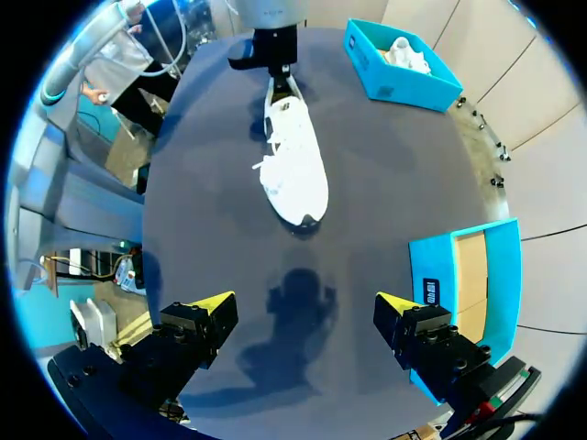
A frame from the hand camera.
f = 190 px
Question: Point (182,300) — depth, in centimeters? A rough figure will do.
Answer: 35

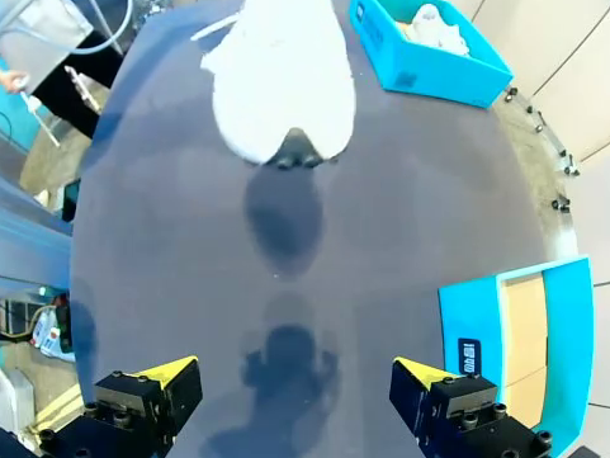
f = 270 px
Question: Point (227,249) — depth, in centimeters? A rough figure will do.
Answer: 38

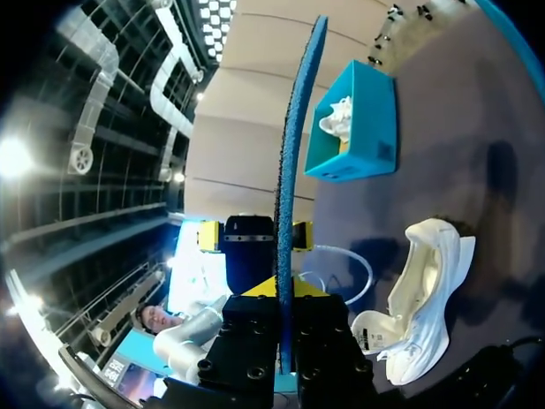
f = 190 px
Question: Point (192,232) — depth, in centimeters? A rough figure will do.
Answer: 184

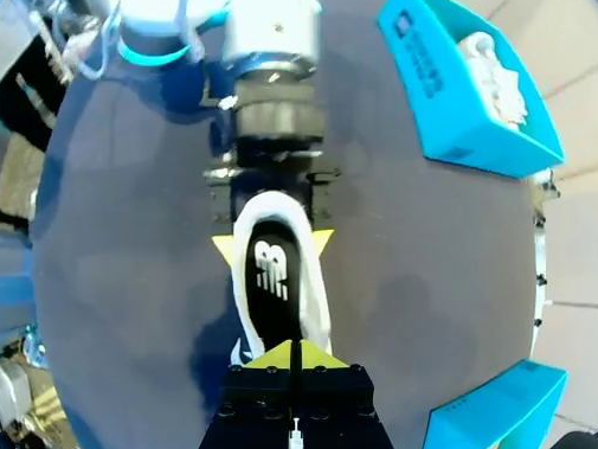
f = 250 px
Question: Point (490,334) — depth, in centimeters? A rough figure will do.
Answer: 32

